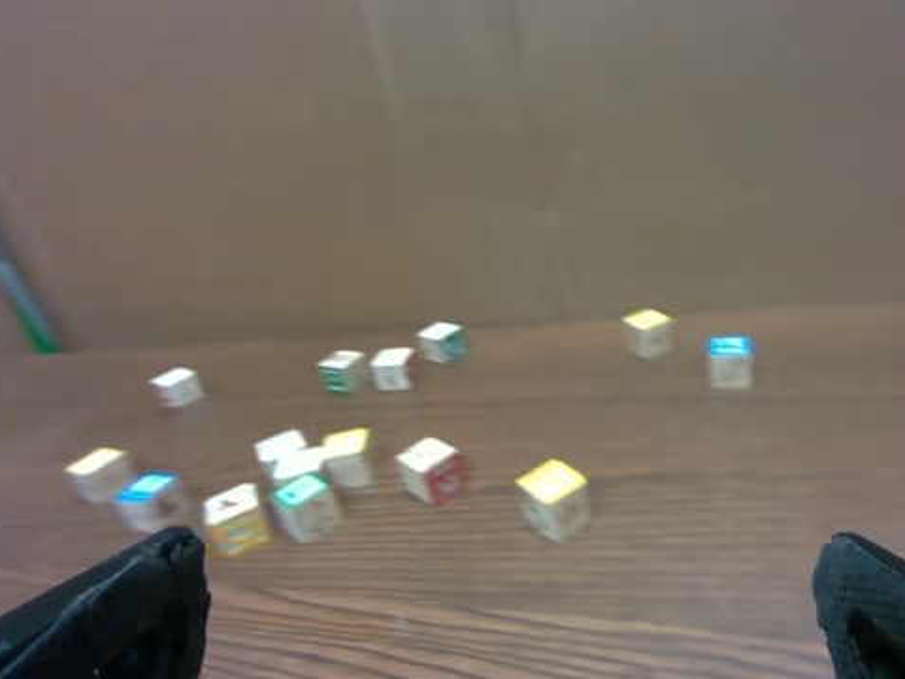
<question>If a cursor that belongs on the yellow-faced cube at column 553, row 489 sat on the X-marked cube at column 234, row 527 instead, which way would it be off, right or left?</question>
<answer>left</answer>
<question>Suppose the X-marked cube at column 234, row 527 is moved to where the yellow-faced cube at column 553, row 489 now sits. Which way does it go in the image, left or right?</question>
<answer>right</answer>
